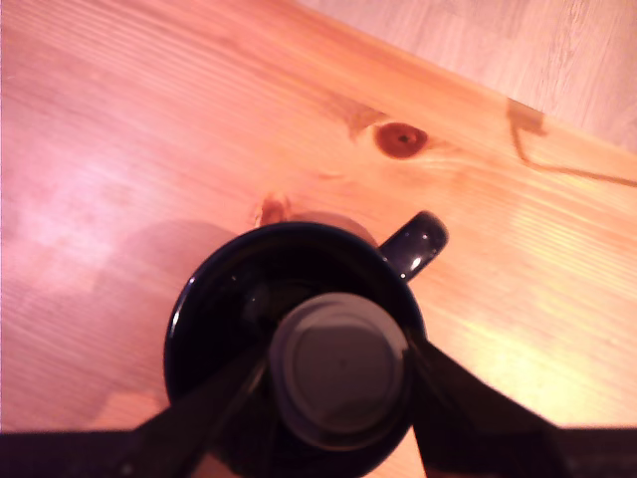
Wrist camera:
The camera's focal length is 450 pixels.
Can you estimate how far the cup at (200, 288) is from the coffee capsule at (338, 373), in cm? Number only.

6.0

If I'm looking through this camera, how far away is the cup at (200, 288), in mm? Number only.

142

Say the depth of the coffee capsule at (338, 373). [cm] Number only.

10.3

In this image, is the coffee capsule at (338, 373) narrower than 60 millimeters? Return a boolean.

true

